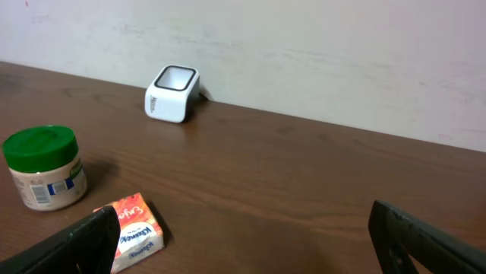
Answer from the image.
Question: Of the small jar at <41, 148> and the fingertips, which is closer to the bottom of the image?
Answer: the fingertips

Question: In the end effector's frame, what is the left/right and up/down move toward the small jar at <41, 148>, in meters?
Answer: 0.211 m left / 0.047 m down

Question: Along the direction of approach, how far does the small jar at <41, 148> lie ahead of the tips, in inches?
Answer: 6.1 in

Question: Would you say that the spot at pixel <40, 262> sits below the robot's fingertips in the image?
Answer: yes

